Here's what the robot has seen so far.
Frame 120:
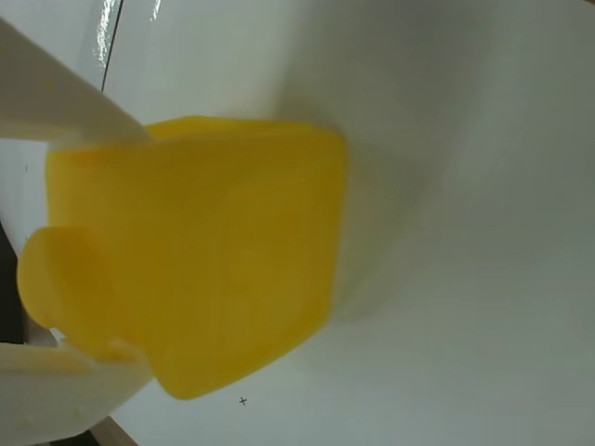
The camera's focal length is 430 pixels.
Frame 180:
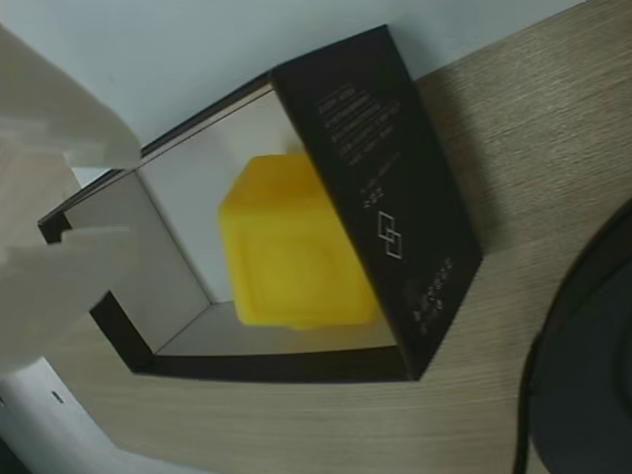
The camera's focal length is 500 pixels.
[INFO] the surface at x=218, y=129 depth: 9.7 inches
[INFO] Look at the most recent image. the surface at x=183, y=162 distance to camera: 10.5 inches
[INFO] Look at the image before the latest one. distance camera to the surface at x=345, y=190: 6.2 inches
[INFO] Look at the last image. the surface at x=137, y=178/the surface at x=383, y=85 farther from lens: The surface at x=137, y=178
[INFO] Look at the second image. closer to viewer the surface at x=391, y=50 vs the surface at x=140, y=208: The surface at x=391, y=50
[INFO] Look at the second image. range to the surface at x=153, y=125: 10.4 inches
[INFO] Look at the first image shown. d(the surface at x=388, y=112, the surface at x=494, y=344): 3.6 inches
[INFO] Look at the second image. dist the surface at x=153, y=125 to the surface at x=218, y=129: 1.8 inches
